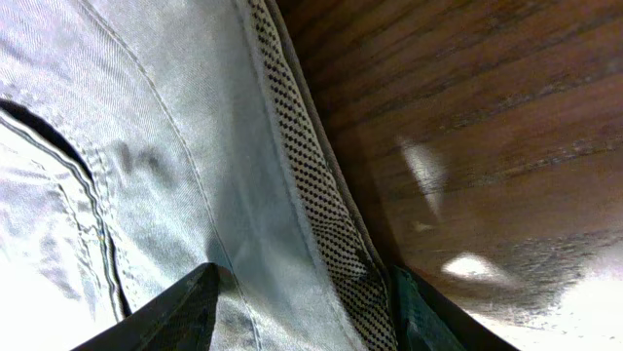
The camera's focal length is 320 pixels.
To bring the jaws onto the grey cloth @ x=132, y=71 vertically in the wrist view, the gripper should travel 61 mm up.
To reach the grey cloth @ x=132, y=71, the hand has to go left.
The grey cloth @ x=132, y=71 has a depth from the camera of 88 mm.
